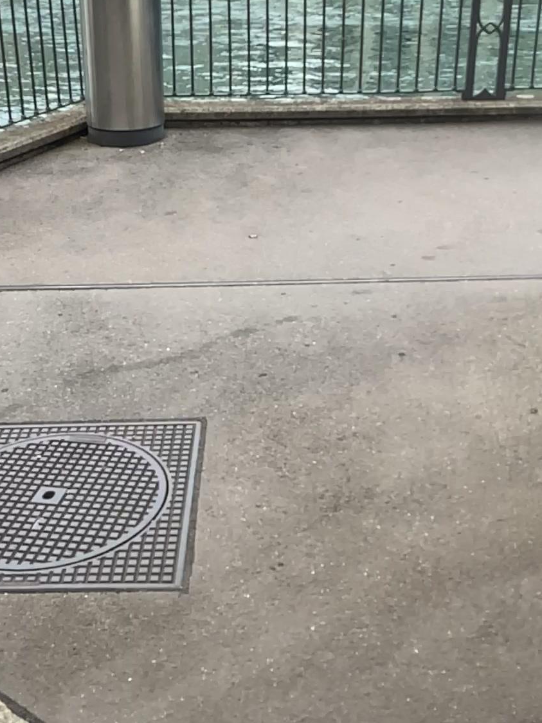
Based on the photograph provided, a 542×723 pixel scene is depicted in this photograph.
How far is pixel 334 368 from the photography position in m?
3.51

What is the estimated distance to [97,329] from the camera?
384 centimetres

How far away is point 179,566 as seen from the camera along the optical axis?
8.49 feet

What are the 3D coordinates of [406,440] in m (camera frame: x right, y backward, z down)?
(0.40, -3.09, 0.23)

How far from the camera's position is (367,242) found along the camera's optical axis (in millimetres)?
4615

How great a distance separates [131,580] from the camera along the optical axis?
2544 mm

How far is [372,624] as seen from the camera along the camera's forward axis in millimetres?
2374

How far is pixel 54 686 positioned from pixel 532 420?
1.64 metres

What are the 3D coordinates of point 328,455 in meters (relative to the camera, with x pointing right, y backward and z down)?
(0.17, -3.03, 0.27)

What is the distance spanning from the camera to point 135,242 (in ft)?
15.3

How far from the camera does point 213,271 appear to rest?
171 inches

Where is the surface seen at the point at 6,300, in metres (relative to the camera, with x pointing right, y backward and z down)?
(-1.08, -4.09, -0.24)

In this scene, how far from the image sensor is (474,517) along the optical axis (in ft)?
8.93

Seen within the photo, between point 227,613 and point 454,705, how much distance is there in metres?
0.55
